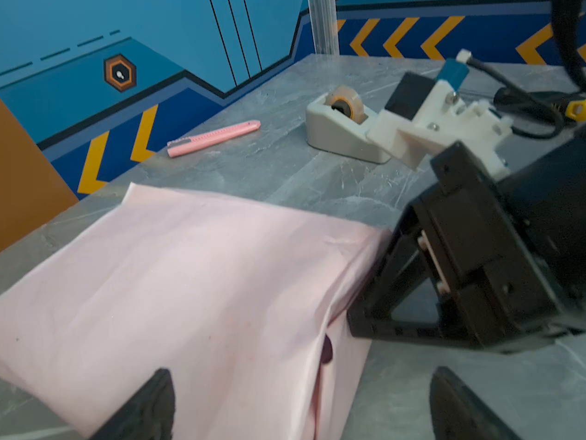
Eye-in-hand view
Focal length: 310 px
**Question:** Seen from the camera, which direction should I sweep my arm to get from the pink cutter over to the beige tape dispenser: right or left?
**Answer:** right

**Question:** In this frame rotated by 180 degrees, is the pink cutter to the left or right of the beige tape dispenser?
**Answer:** right

